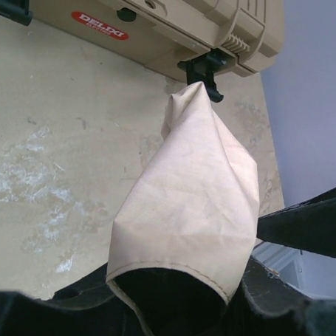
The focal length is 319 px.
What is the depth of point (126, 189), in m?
0.519
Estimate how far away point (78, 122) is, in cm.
46.8
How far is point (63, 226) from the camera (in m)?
0.447
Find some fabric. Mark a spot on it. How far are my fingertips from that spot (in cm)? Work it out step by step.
Where the fingertips would meet: at (195, 232), depth ≈ 14.8 cm
Fabric: at (193, 199), depth ≈ 8.1 cm
Forward = object depth - fingertip depth = 8.1 - 14.8 = -6.7 cm
Right of the fingertips ≈ 0.3 cm
Down from the fingertips ≈ -1.9 cm
Straight-line distance = √(forward² + right² + down²) = √((-6.7)² + 0.3² + (-1.9)²) = 7.0 cm
